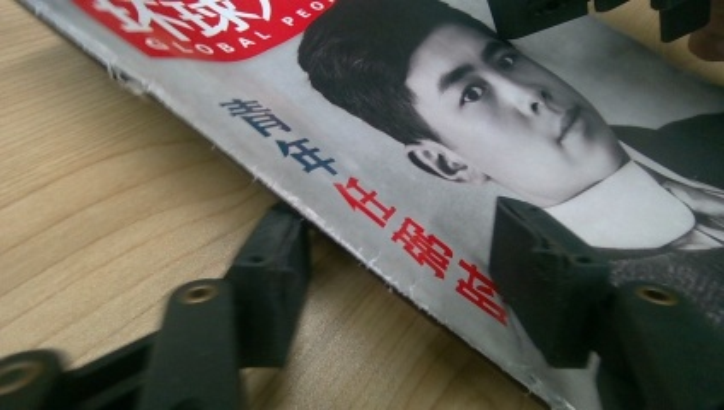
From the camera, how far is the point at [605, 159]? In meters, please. roughly 0.14 m
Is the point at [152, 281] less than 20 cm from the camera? yes
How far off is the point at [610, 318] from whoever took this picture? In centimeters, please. roughly 7 cm
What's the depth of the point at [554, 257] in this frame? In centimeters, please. roughly 7 cm
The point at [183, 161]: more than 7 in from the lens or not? no
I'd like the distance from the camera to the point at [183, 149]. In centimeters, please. roughly 12 cm
